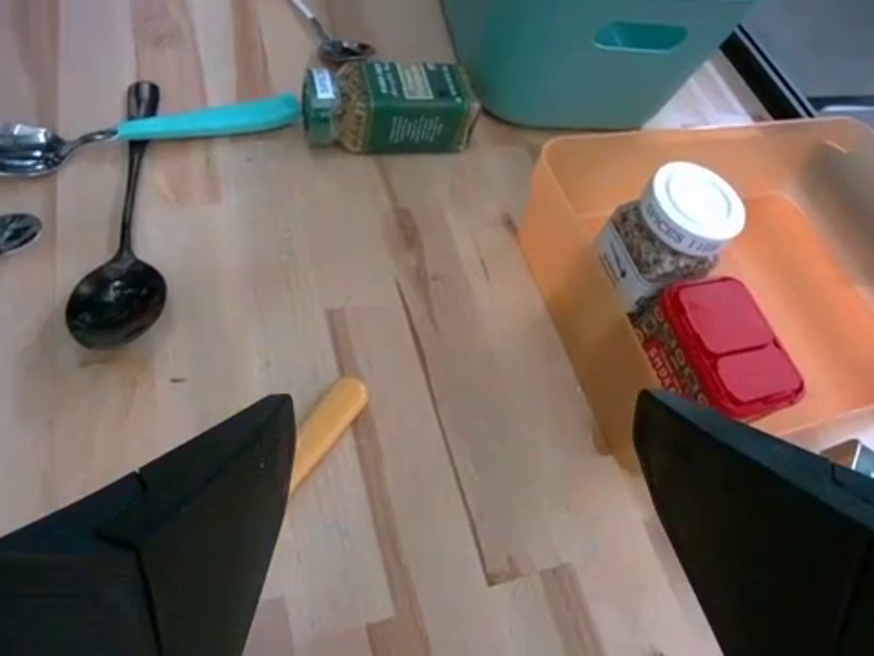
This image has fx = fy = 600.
closest to fingertips? the small spoon at pixel (x=117, y=301) / the metal spoon at pixel (x=2, y=148)
the small spoon
What is the distance that the fingertips are from the jar at pixel (x=667, y=234)?
18.6 centimeters
